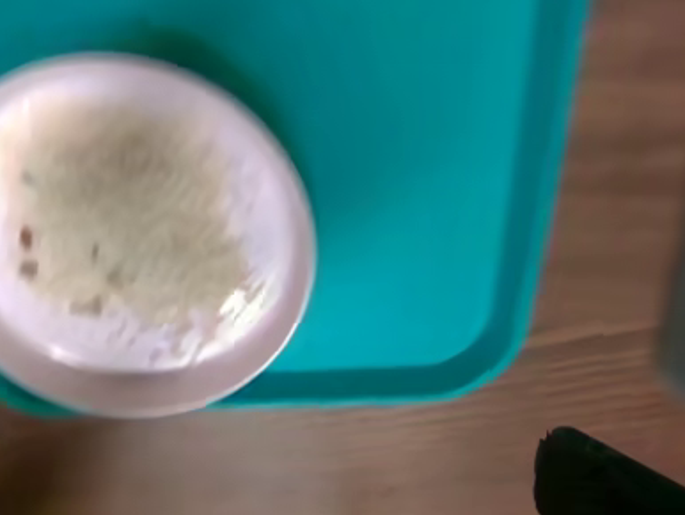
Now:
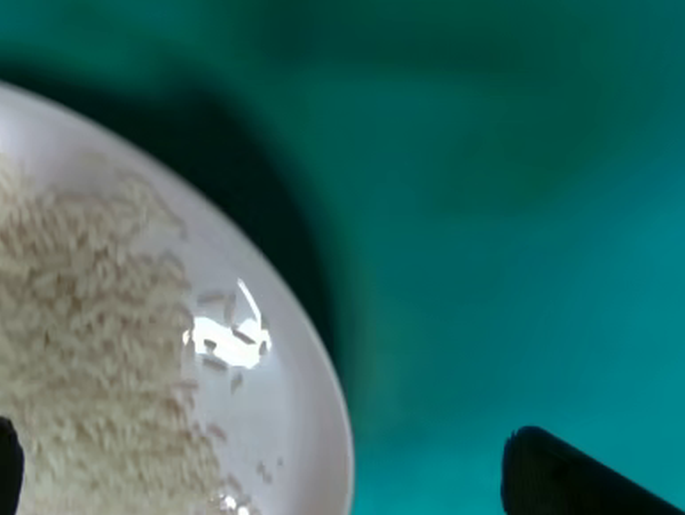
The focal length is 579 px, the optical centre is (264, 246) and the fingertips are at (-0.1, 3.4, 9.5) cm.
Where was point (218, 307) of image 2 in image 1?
[238, 165]
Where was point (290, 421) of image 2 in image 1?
[280, 224]
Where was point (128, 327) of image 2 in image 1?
[194, 182]
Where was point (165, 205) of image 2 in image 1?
[209, 114]
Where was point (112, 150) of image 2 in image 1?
[183, 90]
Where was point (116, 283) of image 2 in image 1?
[187, 158]
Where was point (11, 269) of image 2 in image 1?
[137, 159]
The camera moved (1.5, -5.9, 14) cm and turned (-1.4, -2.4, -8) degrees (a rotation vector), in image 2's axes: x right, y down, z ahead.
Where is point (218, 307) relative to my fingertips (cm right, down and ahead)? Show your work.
Match in image 1: (238, 165)
Lens distortion: small
With the camera's turn undone = (238, 165) rotated by (1.4, 2.4, 8) degrees = (275, 149)
Shift in y = 149 − 307 = -158 px
Pixels from centre = 149 − 246 = -97 px
Depth = (focal length × move down − pixels from centre × move ahead) / shift = (579 × (-5.9) − (-97) × 14) / (-158) = (-3416.1 − (-1358)) / (-158) = -2058.1 / (-158) = 13.0 cm
Right of the camera = (x − centre x) × depth / focal length = (218 − 264) × 13.0 / 579 = -1.0 cm
Down from the camera = (y − centre y) × depth / focal length = (307 − 246) × 13.0 / 579 = 1.4 cm
Offset = (right, down, depth) − fingertips = (-1.0, 1.4, 13.0) − (-0.1, 3.4, 9.5) = (-0.9, -2.0, 3.5) cm
Would the fingertips close on that exact spot? no
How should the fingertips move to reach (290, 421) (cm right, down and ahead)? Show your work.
Match in image 1: (280, 224)
Lens distortion: small
With the camera's turn undone = (280, 224) rotated by (1.4, 2.4, 8) degrees = (308, 214)
Shift in y = 214 − 421 = -207 px
Pixels from centre = 214 − 246 = -32 px
Depth = (focal length × move down − pixels from centre × move ahead) / shift = (579 × (-5.9) − (-32) × 14) / (-207) = (-3416.1 − (-448)) / (-207) = -2968.1 / (-207) = 14.3 cm
Right of the camera = (x − centre x) × depth / focal length = (290 − 264) × 14.3 / 579 = 0.6 cm
Down from the camera = (y − centre y) × depth / focal length = (421 − 246) × 14.3 / 579 = 4.3 cm
Offset = (right, down, depth) − fingertips = (0.6, 4.3, 14.3) − (-0.1, 3.4, 9.5) = (0.7, 0.9, 4.8) cm
Would the fingertips close on that exact spot? no
